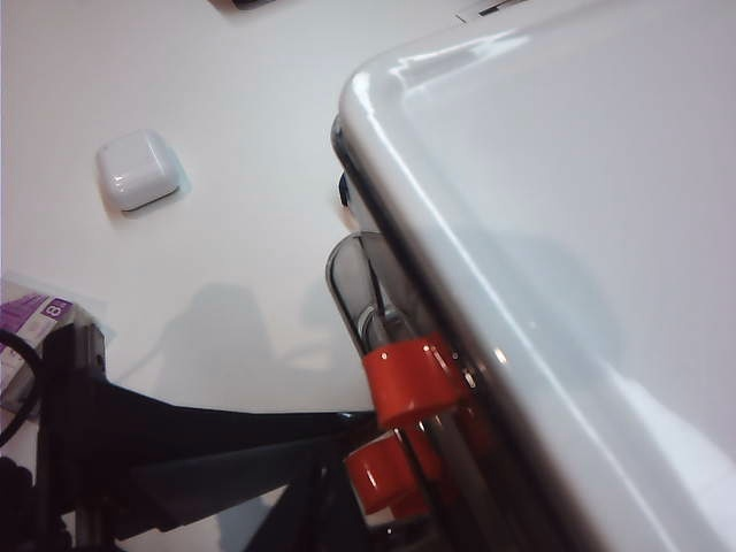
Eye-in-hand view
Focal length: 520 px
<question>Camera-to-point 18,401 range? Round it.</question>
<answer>24 centimetres</answer>
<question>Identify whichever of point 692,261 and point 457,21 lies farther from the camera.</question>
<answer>Point 457,21</answer>
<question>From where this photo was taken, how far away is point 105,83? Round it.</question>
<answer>41 centimetres</answer>
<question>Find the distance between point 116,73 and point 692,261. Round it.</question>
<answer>44 centimetres</answer>
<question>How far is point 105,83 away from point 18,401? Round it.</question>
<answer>27 centimetres</answer>
